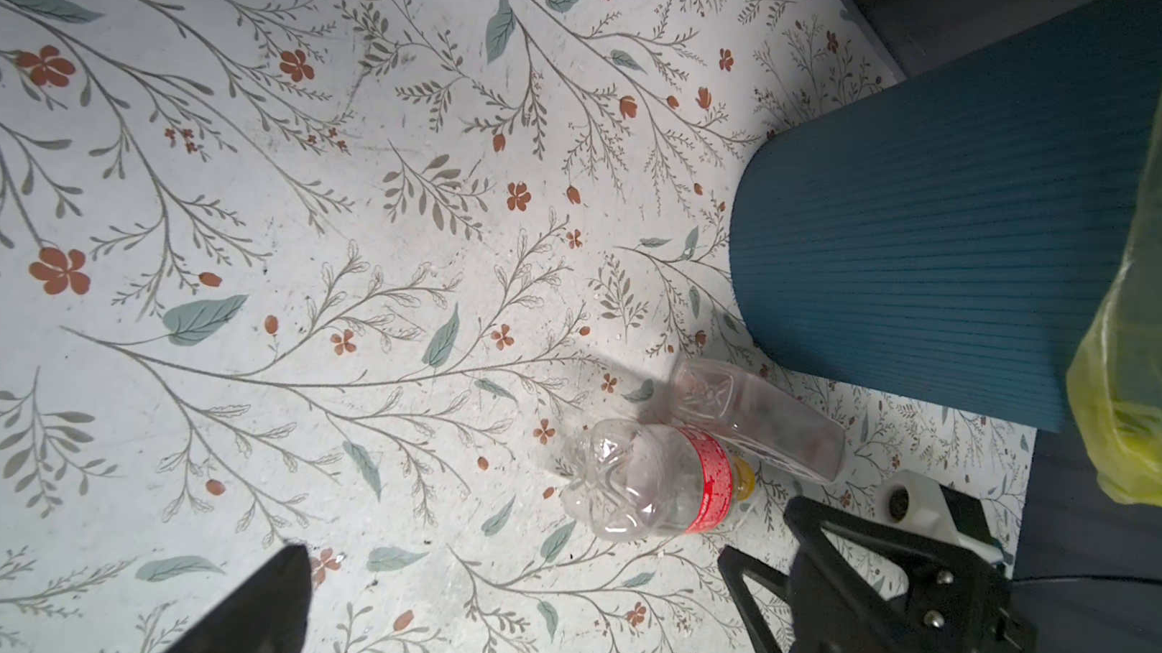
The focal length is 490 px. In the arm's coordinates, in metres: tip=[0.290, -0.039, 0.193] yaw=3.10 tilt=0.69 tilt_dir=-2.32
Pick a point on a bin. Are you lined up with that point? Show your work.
Bin: at (940, 253)
Where the gripper would land if lowered straight down: (376, 415)
Gap right in the image ~ 0.254 m
Gap up in the image ~ 0.078 m
Image right, in the arm's axes = (cos(yaw), sin(yaw)) = (cos(3.10), sin(3.10)) = (-0.999, 0.042)
Image up, in the arm's axes = (-sin(yaw), cos(yaw)) = (-0.042, -0.999)
Move = gap right * image right + gap up * image up = 0.254 * (-0.999, 0.042) + 0.078 * (-0.042, -0.999) = (-0.257, -0.067) m
New position = tip + move = (0.290, -0.039) + (-0.257, -0.067) = (0.033, -0.106) m
Length of the move = sqrt((-0.257)**2 + (-0.067)**2) = 0.266 m
Lined up (within 0.02 m)? 0.266 >= 0.02, so no
